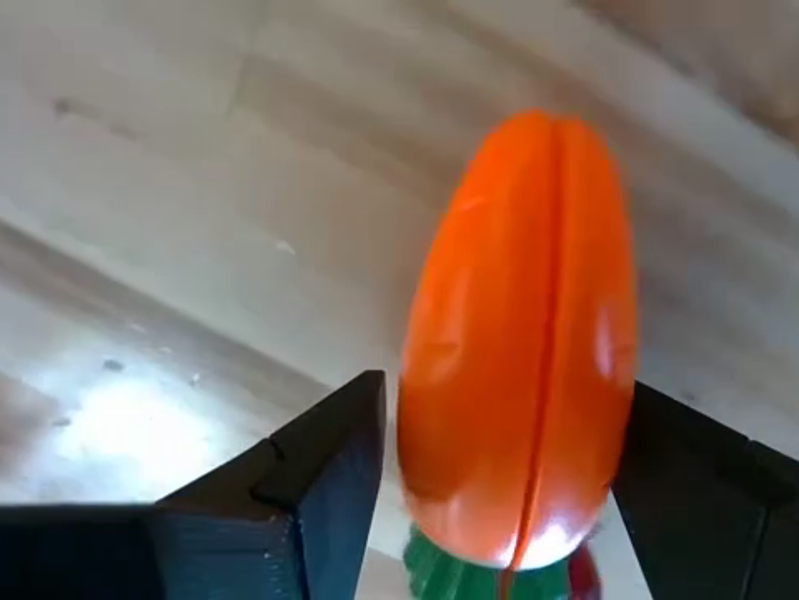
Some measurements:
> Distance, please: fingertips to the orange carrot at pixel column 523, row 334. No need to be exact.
0.04 meters.
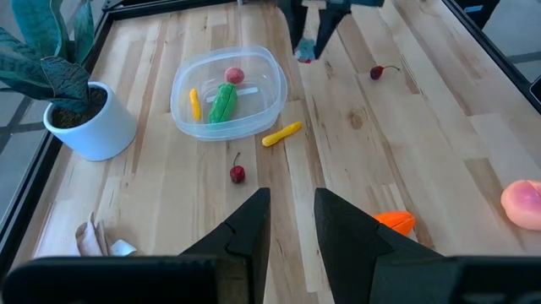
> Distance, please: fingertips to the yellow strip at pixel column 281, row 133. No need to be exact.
0.30 meters.
